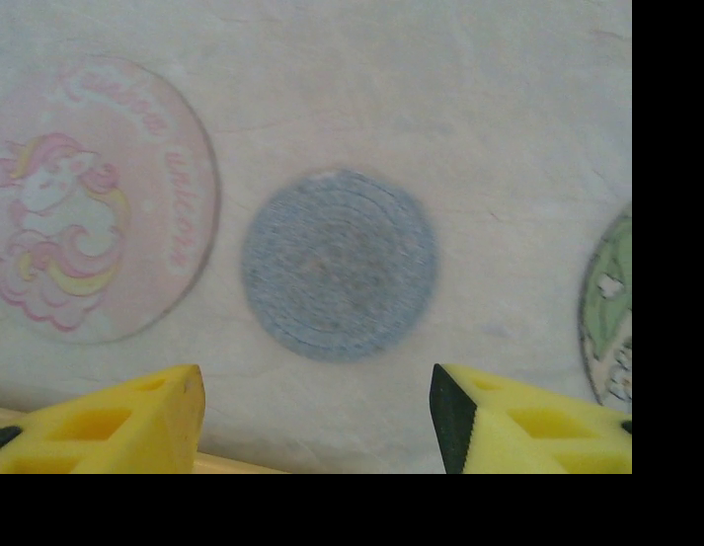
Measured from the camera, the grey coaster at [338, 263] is 21.2 cm away.
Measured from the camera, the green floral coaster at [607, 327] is 19.2 cm away.
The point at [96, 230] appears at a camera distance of 24.2 cm.
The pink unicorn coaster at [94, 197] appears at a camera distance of 24.3 cm.
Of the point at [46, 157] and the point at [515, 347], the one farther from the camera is the point at [46, 157].
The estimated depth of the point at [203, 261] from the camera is 23.0 cm.
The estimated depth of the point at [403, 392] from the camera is 20.9 cm.
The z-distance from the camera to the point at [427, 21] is 21.3 cm.
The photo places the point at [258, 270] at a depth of 22.0 cm.
